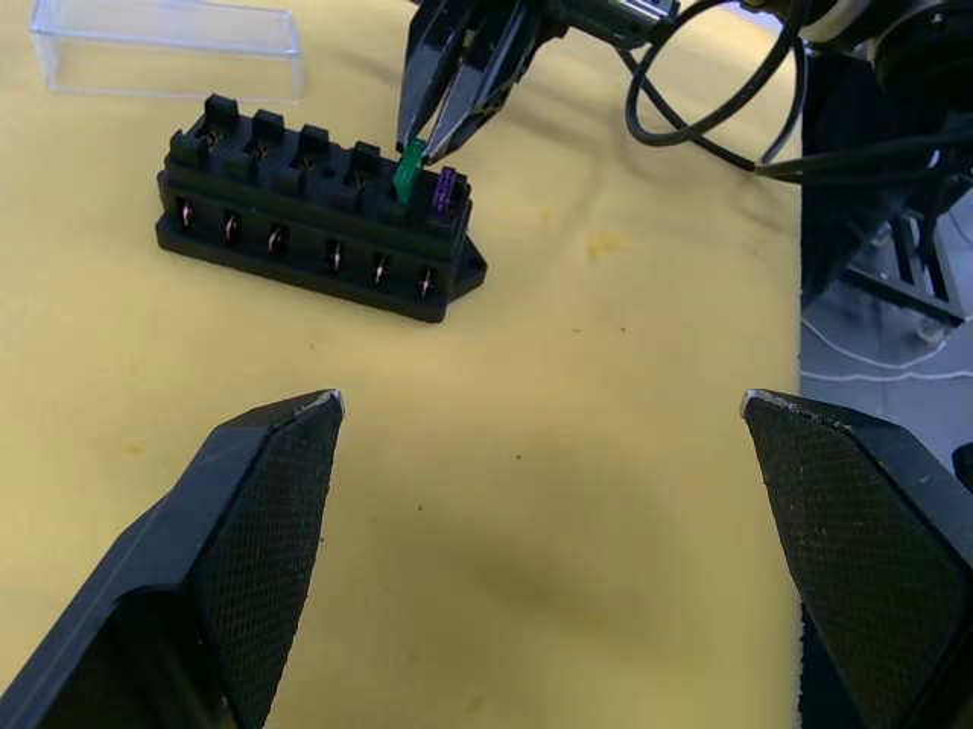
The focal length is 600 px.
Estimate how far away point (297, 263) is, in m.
0.195
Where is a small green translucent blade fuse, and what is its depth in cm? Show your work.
Pixel: (411, 166)
Opposite edges: (397, 198), (420, 140)
Size in the image = √((420 - 397)² + (198 - 140)²) = 62 px
Actual size ≈ 2.0 cm
Depth = focal length × actual size / size in the image = 600 × 2.0 / 62 = 19.4 cm
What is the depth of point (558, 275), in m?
0.230
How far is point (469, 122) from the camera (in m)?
0.198
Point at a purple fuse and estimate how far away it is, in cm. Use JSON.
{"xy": [447, 178], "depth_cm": 18.6}
